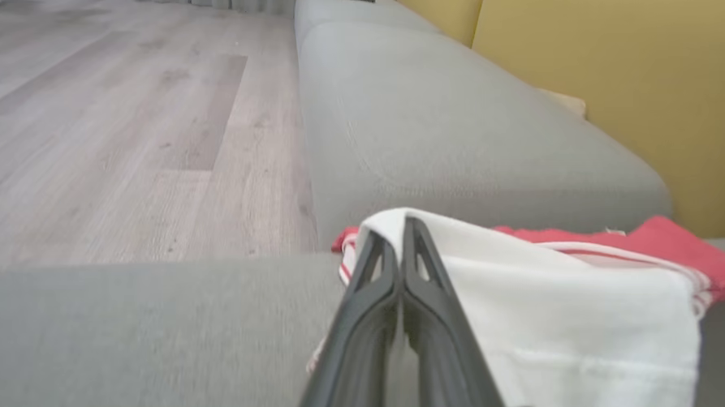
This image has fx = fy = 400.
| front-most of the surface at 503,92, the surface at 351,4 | the surface at 503,92 |
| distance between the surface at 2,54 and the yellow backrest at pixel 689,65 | 237.8 cm |
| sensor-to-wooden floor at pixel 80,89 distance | 149.8 cm |
